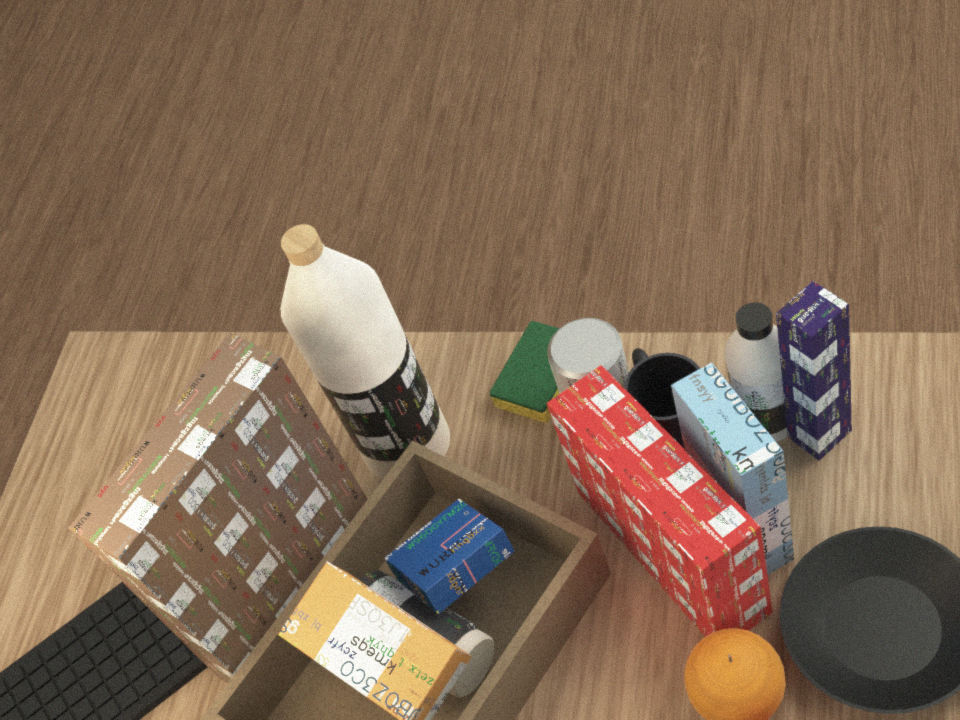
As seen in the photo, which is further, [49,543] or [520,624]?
[49,543]

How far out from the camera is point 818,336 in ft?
3.446

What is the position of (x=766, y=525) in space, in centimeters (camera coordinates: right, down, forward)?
(23.0, 13.3, 107.6)

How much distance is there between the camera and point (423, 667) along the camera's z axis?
3.375 feet

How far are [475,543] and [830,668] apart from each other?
303 mm

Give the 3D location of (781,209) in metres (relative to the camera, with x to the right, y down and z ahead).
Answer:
(0.533, -0.266, 2.373)

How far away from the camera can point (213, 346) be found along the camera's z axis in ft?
4.725

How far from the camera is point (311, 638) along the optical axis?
3.444 ft

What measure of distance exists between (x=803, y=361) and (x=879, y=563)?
0.608 ft

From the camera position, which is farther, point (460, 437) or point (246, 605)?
point (460, 437)

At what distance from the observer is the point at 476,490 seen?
1.185 metres

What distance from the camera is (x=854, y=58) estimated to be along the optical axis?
2542 mm

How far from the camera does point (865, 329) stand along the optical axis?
218.9cm

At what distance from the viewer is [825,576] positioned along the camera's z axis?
3.665ft

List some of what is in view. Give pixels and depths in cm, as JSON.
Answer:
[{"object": "box", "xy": [816, 369], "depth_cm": 108.2}]

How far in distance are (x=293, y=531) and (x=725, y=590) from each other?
358 millimetres

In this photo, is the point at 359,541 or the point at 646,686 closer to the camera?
the point at 646,686

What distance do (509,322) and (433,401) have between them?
1.127m
